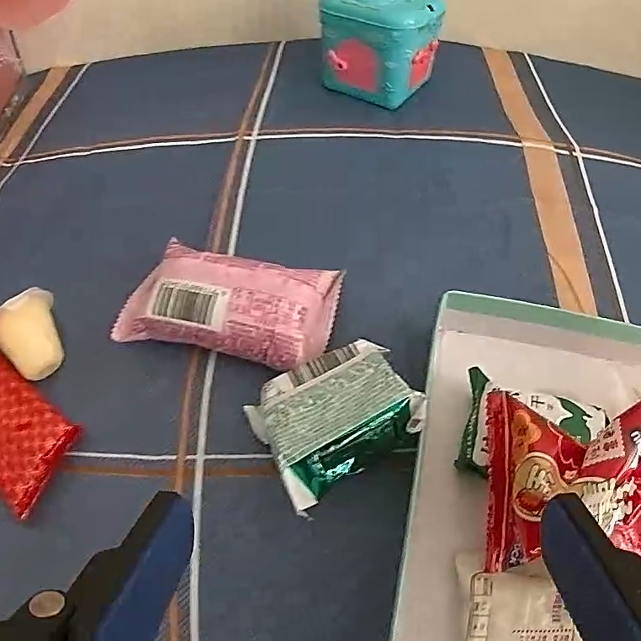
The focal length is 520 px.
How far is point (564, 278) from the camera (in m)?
0.292
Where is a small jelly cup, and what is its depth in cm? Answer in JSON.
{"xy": [26, 335], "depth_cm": 22.7}
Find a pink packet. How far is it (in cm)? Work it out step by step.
Pixel: (232, 312)
Edge pixels: (218, 353), (236, 257)
Size in pixels = sqrt((236 - 218)^2 + (353 - 257)^2) = 98 px
Real size: about 4.8 cm
Depth = focal length * real size / size in pixels = 520 * 4.8 / 98 = 25.5 cm
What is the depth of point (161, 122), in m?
0.345
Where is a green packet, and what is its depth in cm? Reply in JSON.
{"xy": [336, 422], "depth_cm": 20.3}
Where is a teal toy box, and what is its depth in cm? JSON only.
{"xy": [378, 40], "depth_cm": 31.1}
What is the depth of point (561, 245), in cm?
30.3
